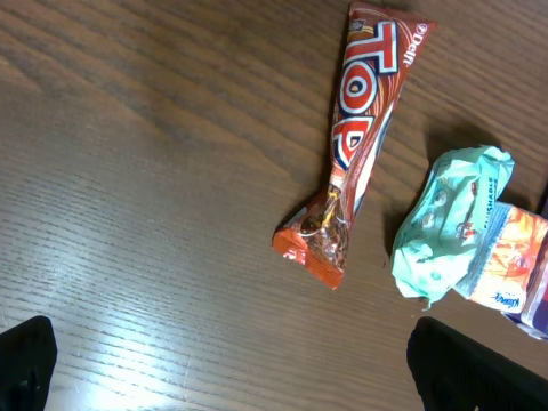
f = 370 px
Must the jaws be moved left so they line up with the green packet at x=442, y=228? no
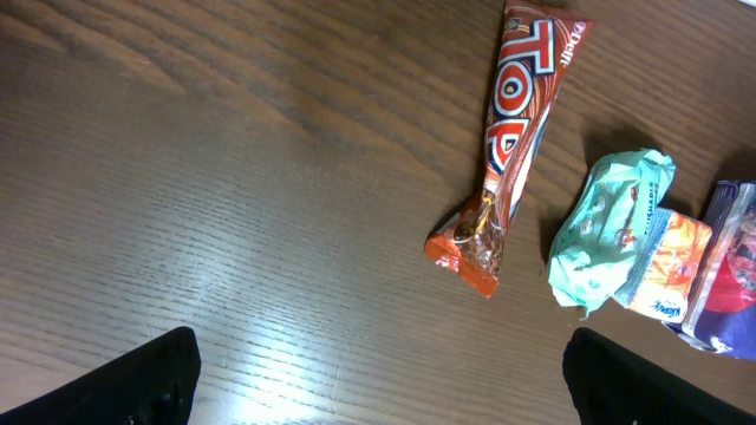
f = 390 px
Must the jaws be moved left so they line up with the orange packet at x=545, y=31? no
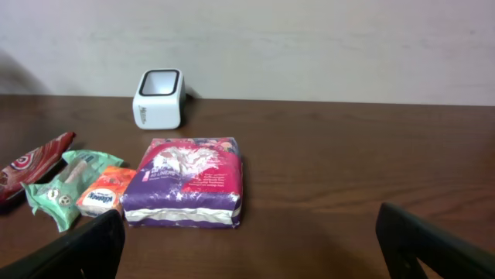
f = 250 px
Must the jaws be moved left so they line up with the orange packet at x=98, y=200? yes
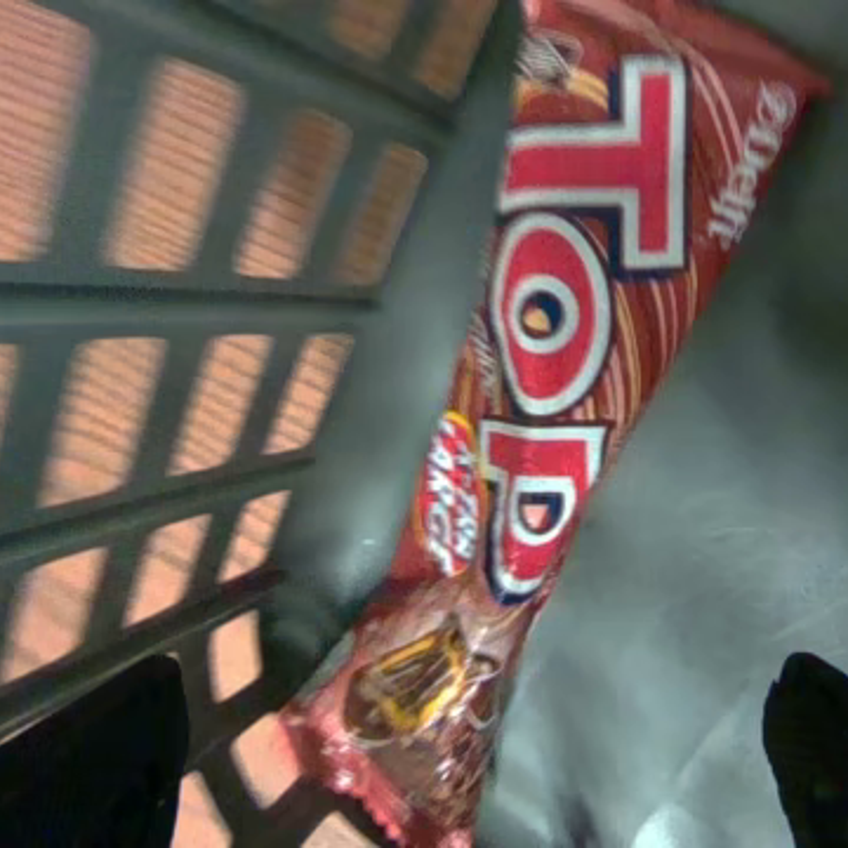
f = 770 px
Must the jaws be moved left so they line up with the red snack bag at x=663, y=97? no
